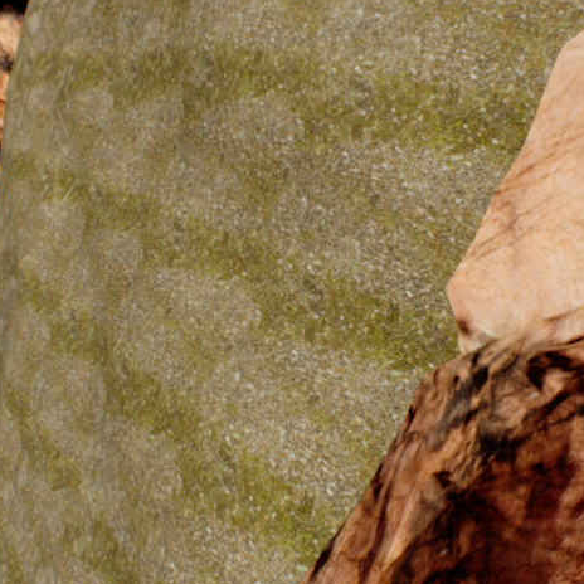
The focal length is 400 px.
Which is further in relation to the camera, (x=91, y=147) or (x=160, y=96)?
(x=91, y=147)

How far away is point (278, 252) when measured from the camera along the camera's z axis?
687cm

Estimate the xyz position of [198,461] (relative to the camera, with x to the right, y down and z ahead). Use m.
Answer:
(-1.52, 2.75, 6.48)

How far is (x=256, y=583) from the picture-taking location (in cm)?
573

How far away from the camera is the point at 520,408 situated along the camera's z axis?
13.0 feet

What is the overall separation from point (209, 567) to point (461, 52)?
329 inches

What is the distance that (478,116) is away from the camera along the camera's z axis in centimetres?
555

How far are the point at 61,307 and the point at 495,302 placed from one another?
33.3 ft

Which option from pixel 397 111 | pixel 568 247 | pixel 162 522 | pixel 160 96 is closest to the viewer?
pixel 568 247

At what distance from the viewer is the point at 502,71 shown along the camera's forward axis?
18.0 feet

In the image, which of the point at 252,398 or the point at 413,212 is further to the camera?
the point at 252,398

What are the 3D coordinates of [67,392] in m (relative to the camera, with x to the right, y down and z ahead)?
(-5.41, 2.42, 9.69)

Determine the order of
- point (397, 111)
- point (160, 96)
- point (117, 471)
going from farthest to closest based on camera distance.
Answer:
1. point (160, 96)
2. point (117, 471)
3. point (397, 111)

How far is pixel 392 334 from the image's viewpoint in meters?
5.90

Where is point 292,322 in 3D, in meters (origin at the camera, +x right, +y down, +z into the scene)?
(0.01, 0.51, 6.56)

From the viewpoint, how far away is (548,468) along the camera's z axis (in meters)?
3.00

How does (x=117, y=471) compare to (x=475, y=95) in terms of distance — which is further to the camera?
(x=117, y=471)

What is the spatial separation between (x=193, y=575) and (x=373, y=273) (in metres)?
5.33

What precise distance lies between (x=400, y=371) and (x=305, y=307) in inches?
70.2

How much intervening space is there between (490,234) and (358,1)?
14.5 feet

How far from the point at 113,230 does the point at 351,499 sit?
297 inches

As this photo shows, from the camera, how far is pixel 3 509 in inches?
426

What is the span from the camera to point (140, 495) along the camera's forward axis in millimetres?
7038
